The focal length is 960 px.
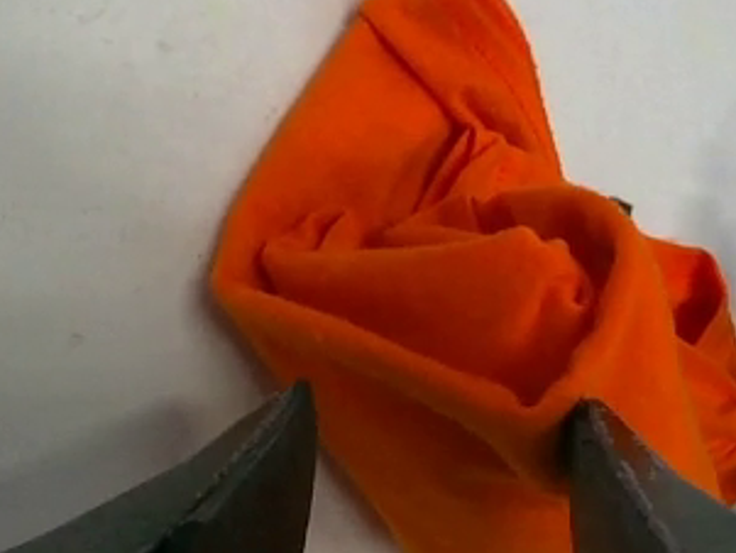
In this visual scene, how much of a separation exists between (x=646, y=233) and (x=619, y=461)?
0.712ft

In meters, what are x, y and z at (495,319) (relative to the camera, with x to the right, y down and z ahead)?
(0.021, 0.007, 0.153)

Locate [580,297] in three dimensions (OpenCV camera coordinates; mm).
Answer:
(35, 3, 156)

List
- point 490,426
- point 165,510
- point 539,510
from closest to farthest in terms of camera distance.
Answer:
point 165,510
point 490,426
point 539,510

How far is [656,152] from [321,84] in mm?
160

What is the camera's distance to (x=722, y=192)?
0.360m

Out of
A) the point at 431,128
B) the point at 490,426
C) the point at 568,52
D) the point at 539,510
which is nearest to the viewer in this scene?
the point at 490,426

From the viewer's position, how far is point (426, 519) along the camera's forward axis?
183 millimetres

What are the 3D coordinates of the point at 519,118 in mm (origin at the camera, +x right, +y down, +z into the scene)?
(35, -36, 216)

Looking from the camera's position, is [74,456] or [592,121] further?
[592,121]

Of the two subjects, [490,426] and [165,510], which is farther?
[490,426]

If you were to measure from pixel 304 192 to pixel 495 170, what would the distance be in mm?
46

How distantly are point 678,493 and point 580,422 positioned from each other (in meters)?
0.033

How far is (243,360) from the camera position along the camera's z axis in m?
0.190

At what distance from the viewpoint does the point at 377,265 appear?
0.164 m

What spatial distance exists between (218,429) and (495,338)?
0.061 metres

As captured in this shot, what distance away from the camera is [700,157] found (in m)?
0.345

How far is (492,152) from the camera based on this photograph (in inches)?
8.32

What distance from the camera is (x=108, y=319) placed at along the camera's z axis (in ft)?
0.557

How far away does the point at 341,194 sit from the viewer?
197mm

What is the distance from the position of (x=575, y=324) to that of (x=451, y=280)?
2.1 cm

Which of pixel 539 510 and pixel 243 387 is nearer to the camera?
pixel 539 510

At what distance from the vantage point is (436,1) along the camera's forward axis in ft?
0.678
